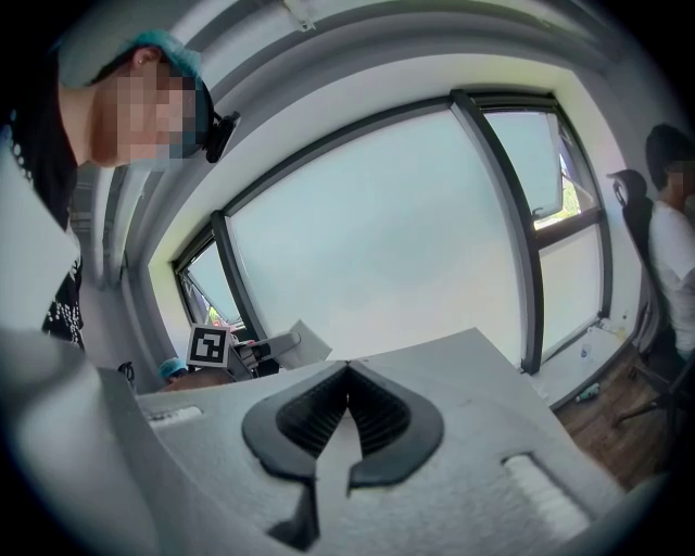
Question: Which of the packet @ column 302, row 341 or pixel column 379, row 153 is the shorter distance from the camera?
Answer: packet @ column 302, row 341

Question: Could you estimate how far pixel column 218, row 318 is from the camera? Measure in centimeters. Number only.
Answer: 144.5

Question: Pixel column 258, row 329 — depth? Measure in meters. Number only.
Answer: 0.987

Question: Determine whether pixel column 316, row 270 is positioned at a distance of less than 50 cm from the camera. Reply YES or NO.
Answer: NO

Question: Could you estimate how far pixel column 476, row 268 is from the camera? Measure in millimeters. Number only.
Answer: 712

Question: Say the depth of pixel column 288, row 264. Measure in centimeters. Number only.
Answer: 94.6

